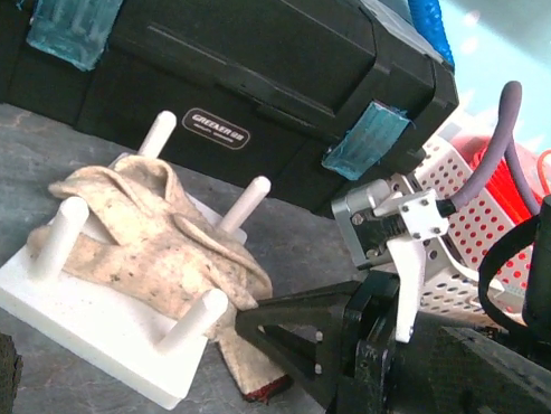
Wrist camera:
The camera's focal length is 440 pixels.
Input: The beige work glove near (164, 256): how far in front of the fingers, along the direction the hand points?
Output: 169 mm.
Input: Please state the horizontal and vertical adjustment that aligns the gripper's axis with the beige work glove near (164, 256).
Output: Left by 42 mm, then down by 70 mm.
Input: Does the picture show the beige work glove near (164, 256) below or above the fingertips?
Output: Above.
